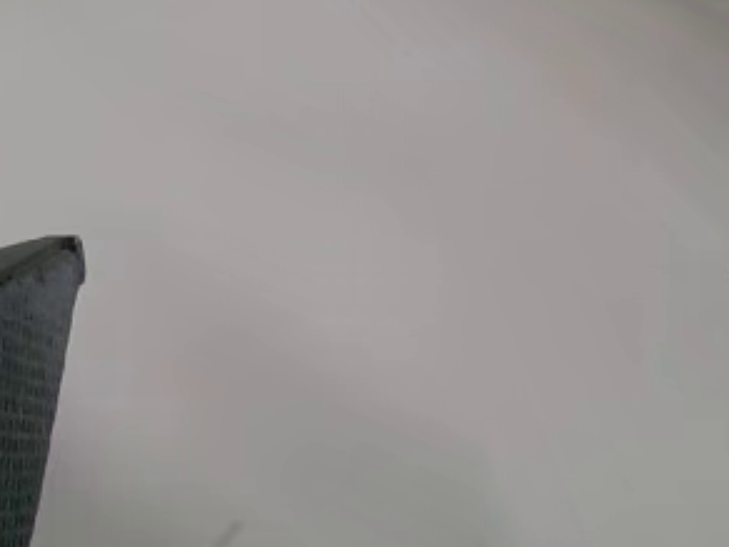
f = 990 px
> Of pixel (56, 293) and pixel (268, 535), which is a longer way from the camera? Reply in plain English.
Probably pixel (268, 535).
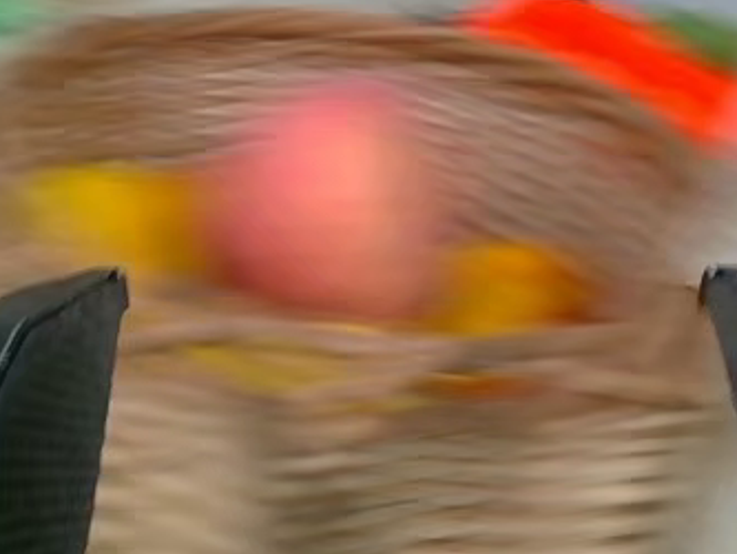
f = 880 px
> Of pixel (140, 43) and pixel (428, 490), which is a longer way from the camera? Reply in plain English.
Probably pixel (140, 43).
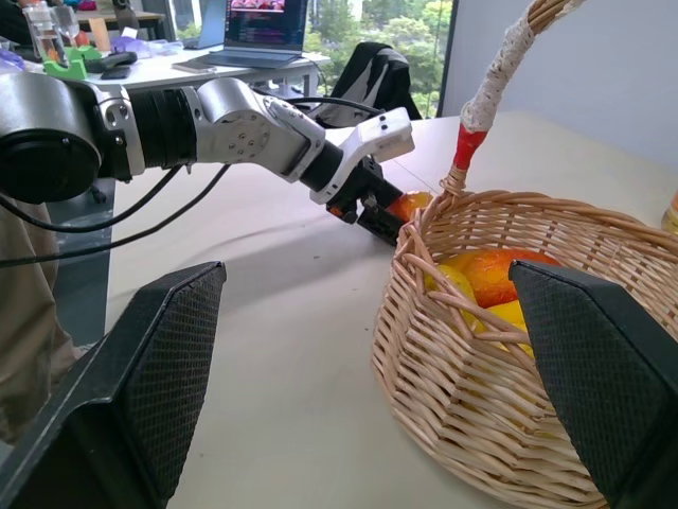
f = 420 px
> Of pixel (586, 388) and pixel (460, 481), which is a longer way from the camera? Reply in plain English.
Probably pixel (460, 481).
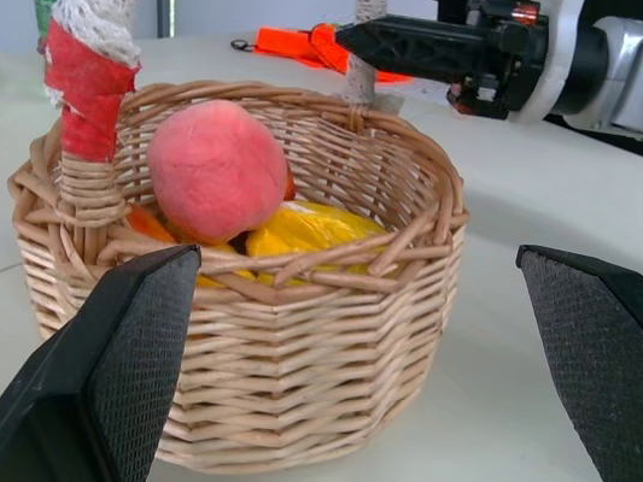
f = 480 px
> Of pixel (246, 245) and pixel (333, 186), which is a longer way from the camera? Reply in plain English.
Probably pixel (333, 186).
